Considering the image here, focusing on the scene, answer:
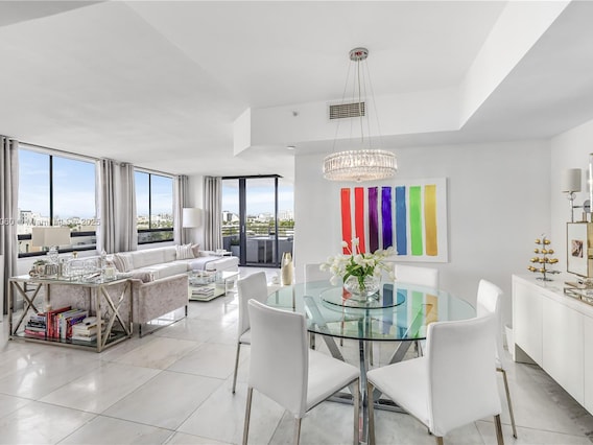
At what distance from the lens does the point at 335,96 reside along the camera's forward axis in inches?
129

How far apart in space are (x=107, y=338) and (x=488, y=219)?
4.36 metres

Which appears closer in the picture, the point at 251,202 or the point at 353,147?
the point at 353,147

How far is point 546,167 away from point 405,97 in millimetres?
1715

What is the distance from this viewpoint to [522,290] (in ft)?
9.04

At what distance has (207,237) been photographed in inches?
335

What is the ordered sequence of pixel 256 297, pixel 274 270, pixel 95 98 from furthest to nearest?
pixel 274 270 > pixel 95 98 > pixel 256 297

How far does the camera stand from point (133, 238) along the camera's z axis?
681cm

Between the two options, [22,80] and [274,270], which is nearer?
[22,80]

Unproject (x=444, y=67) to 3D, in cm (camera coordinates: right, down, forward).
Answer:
(124, -130, 263)

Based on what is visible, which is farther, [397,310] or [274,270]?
[274,270]

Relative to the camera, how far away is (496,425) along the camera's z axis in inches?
62.8

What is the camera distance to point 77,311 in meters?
3.59

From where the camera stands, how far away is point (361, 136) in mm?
3362

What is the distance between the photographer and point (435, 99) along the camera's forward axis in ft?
10.1

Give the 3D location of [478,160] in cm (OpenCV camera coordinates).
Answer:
(206, -70, 353)

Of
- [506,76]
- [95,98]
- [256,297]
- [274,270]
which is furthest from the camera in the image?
[274,270]

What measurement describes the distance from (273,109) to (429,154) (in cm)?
189

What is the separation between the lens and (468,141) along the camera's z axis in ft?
11.3

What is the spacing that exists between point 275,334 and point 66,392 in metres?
2.01

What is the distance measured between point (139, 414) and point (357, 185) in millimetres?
3081

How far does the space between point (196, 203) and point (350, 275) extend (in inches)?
280

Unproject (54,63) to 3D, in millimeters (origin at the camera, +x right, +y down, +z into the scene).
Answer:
(-1915, -1263, 2529)
